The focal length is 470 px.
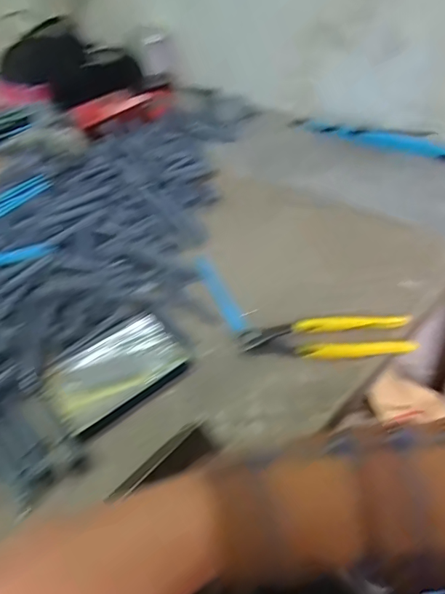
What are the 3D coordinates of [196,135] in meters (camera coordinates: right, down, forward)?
(-0.047, -0.295, 0.857)

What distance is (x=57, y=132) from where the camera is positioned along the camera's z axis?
687 millimetres

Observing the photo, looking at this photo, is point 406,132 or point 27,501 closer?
point 27,501

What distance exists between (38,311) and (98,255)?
0.097 m

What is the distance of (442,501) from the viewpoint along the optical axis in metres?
0.223

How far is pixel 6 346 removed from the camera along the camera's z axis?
1.552ft

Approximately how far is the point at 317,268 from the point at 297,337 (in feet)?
0.525

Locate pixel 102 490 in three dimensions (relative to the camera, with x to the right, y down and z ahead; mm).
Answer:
(-99, 160, 387)

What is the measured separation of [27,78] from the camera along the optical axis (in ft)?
3.557

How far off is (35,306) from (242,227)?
0.954 feet

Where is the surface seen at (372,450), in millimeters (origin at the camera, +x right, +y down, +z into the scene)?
(75, 76, 234)

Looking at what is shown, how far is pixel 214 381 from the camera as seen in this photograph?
1.481ft

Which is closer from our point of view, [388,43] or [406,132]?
[388,43]

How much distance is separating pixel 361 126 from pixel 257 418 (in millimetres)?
551

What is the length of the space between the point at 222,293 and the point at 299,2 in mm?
496

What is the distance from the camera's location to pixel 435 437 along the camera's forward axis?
241mm

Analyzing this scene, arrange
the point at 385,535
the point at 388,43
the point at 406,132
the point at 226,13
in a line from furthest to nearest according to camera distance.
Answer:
the point at 226,13 → the point at 406,132 → the point at 388,43 → the point at 385,535

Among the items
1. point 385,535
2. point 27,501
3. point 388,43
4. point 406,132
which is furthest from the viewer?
point 406,132

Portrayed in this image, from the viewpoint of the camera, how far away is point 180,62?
0.922 m

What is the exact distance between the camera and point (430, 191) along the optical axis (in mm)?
705

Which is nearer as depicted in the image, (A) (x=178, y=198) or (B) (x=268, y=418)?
(B) (x=268, y=418)

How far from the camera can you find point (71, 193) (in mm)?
630

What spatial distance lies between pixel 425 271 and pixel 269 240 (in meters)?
0.201
